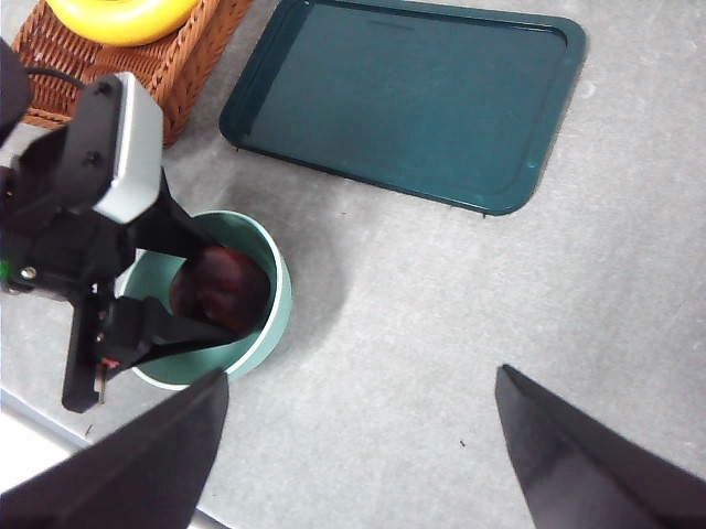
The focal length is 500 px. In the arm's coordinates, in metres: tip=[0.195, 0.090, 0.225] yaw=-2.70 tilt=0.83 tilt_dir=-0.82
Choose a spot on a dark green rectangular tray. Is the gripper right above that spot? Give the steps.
Dark green rectangular tray: pixel (403, 93)
Spot straight below the gripper: (465, 442)
Offset right in the image ≈ -0.028 m
Offset up in the image ≈ 0.260 m
Image right, in the arm's axes = (cos(yaw), sin(yaw)) = (cos(-2.70), sin(-2.70)) = (-0.904, -0.427)
Image up, in the arm's axes = (-sin(yaw), cos(yaw)) = (0.427, -0.904)
Move = offset right × image right + offset up × image up = -0.028 × (-0.904, -0.427) + 0.260 × (0.427, -0.904) = (0.136, -0.223) m
Target = tip + move = (0.195, 0.090) + (0.136, -0.223) = (0.331, -0.133) m
Distance to move = √(0.136² + (-0.223)²) = 0.261 m
Lined up (within 0.02 m)? 0.261 ≥ 0.02, so no
